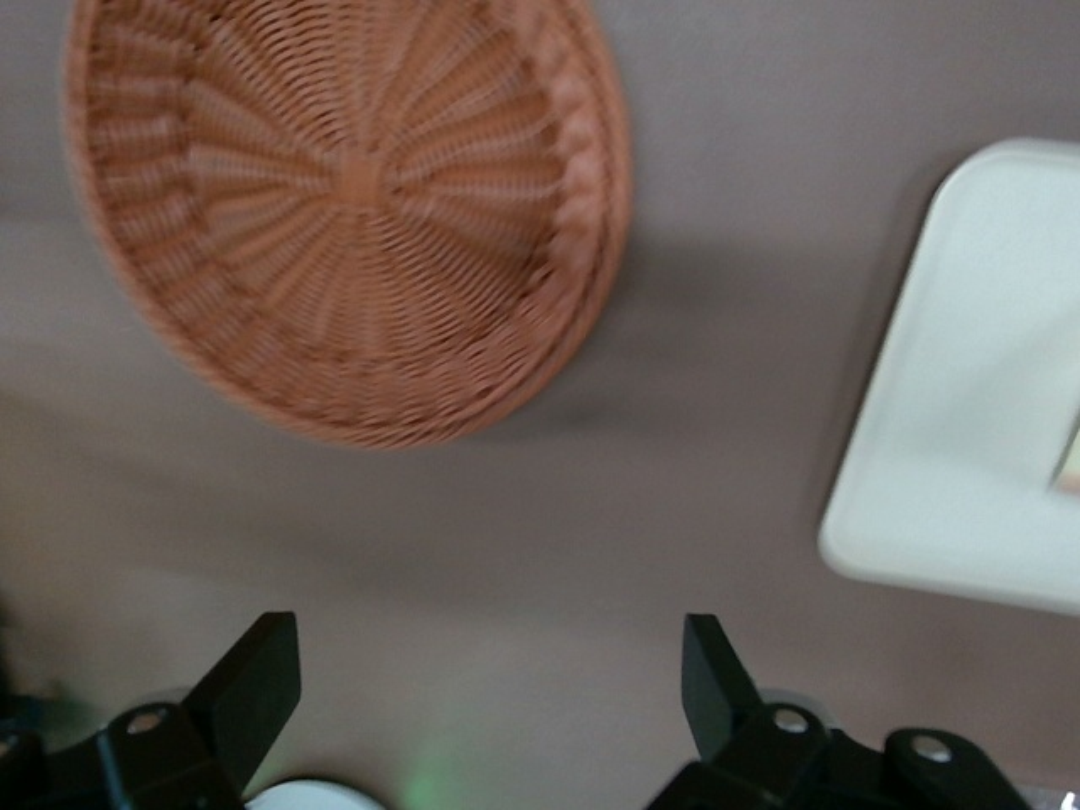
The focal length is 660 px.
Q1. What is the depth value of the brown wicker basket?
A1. about 0.383 metres

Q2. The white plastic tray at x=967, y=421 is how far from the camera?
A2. about 0.391 metres

